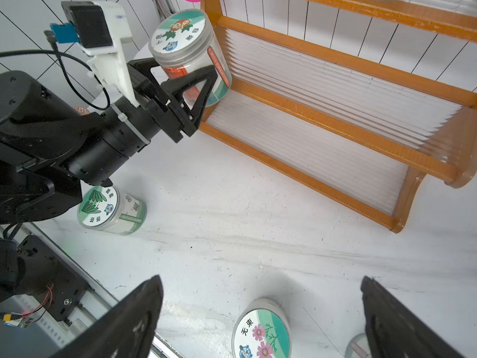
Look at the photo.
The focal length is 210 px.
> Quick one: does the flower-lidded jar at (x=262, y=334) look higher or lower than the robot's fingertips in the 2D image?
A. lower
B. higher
A
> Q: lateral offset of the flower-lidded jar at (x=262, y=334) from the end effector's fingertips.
right by 0.003 m
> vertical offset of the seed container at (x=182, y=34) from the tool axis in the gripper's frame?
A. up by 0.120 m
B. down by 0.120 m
A
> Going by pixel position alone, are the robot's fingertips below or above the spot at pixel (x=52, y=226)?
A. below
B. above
A
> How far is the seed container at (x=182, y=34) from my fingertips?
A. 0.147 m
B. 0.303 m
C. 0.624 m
B
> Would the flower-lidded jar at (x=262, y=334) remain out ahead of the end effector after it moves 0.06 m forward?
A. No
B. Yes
B
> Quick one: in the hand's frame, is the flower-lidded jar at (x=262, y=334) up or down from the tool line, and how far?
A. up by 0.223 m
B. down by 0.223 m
B
